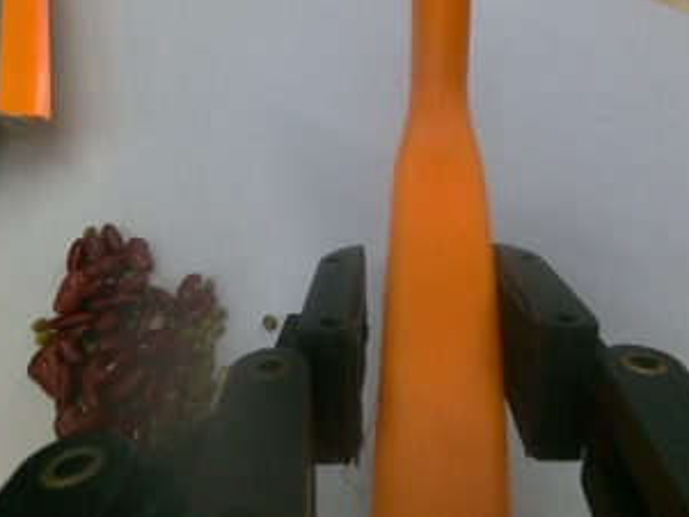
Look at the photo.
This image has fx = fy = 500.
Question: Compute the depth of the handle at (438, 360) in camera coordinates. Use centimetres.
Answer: Looks like 8.2cm.

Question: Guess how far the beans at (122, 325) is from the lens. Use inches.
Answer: It's roughly 6.4in from the lens.

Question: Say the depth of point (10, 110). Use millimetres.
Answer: About 207mm.

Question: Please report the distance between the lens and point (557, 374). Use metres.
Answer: Depth: 0.071m.

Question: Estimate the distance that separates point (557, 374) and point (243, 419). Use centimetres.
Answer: Around 4.5cm, point to point.

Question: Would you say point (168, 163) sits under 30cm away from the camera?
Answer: yes

